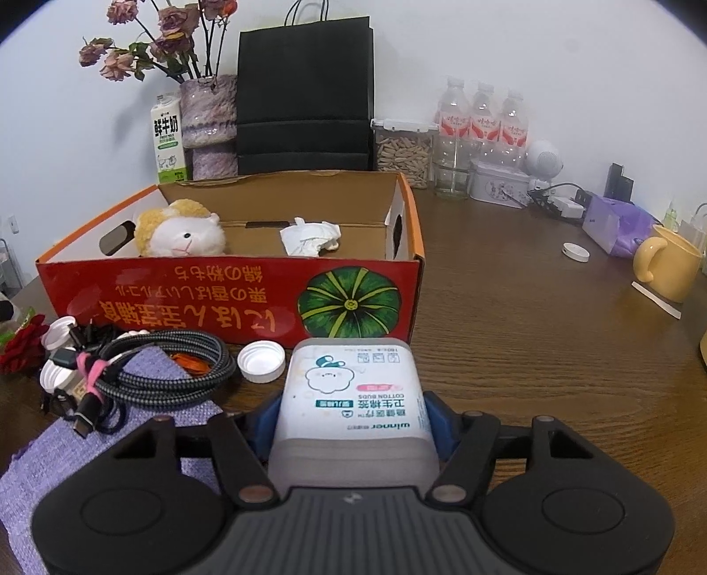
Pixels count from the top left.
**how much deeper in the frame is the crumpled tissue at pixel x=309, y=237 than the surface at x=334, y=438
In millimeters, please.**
217

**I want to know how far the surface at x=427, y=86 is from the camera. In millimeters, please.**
524

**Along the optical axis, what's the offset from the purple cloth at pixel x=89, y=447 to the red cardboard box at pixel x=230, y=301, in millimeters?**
83

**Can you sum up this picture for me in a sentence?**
A black gripper holds a plastic container at the edge of a cluttered dark wooden table with an open box, flowers and other everyday items on it.

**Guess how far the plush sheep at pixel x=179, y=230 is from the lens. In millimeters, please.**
278

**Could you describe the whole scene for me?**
A dark wooden table stands against a pale wall, with an open red box holding a soft toy and a crumpled tissue. Behind the box are a vase of flowers, a black paper bag and some clear bottles, while a coiled cable lies on a purple cloth at the left. In front, a black gripper is around a white-labelled plastic container.

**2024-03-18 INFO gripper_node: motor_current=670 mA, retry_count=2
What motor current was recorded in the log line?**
The recorded motor current was 670 mA.

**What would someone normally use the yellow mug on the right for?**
It is normally used for drinking beverages such as coffee or tea.

